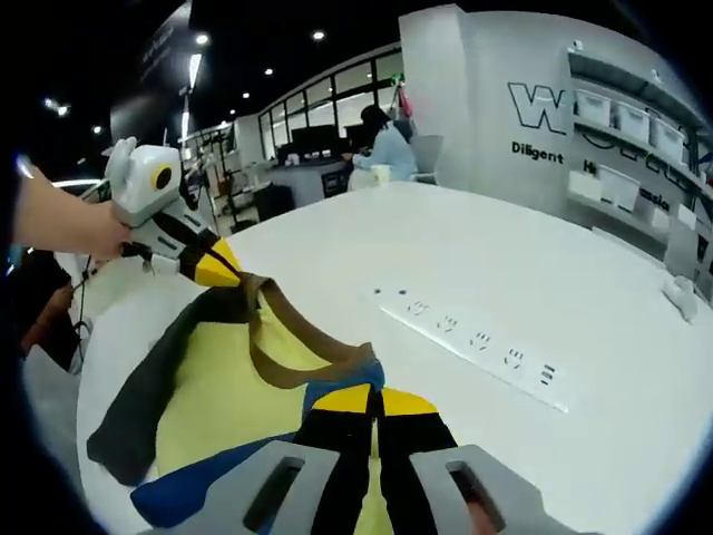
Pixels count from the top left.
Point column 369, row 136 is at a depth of 170 centimeters.
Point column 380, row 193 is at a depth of 74 centimeters.
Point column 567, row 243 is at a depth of 39 centimeters.
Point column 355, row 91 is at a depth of 303 centimeters.
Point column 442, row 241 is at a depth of 41 centimeters.
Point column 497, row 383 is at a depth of 18 centimeters.
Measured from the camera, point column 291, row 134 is 225 centimeters away.
